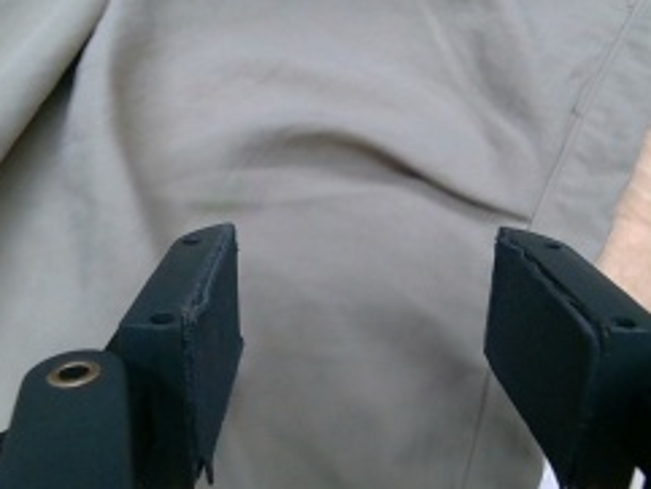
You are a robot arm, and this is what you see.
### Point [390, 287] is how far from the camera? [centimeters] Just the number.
11.4

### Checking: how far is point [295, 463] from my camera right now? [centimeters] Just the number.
9.9

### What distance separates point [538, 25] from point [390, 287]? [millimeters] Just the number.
103

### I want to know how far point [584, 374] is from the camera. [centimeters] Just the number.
7.3

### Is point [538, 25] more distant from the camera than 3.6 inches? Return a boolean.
True

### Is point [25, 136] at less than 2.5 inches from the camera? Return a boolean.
False

